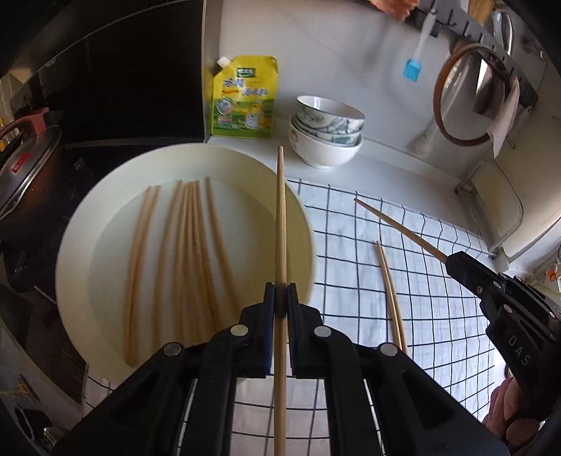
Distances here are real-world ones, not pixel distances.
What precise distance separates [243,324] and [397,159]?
51.3cm

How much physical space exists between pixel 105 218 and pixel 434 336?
51.1cm

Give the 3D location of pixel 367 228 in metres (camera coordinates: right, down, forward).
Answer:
(0.138, -0.012, 0.322)

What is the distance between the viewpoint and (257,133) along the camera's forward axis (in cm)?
40.4

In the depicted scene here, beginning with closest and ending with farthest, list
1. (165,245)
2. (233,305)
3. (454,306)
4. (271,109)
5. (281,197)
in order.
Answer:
1. (281,197)
2. (233,305)
3. (165,245)
4. (454,306)
5. (271,109)

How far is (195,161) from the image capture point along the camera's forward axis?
0.884 ft

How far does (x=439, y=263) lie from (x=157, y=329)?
17.29 inches

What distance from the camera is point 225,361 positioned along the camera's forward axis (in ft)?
0.20

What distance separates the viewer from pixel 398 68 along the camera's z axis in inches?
10.69

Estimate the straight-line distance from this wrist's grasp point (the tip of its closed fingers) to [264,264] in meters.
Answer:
0.11

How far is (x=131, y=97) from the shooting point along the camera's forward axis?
0.28 meters

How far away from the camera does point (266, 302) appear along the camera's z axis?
100mm

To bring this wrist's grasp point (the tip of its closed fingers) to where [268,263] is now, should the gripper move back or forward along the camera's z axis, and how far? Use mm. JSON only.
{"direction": "forward", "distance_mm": 111}

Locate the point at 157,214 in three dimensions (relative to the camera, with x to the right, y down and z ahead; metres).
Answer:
(-0.163, -0.028, 0.252)

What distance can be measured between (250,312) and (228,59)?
1.421 feet

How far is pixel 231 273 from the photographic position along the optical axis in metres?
0.23

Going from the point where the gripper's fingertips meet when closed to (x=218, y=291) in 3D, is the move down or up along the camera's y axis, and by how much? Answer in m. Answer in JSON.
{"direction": "down", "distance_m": 0.024}

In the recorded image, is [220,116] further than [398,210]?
Yes

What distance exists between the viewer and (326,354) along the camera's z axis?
0.230 ft

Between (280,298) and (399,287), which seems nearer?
(280,298)

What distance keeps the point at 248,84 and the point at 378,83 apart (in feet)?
0.84

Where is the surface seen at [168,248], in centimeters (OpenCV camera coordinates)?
(-13.2, 1.5, 22.9)

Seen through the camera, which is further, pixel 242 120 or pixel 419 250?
pixel 242 120

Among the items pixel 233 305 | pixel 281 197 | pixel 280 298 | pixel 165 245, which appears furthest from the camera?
pixel 165 245

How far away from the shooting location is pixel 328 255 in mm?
288

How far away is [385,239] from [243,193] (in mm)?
232

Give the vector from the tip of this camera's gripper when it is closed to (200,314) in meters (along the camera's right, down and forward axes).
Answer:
(-0.081, 0.046, 0.067)
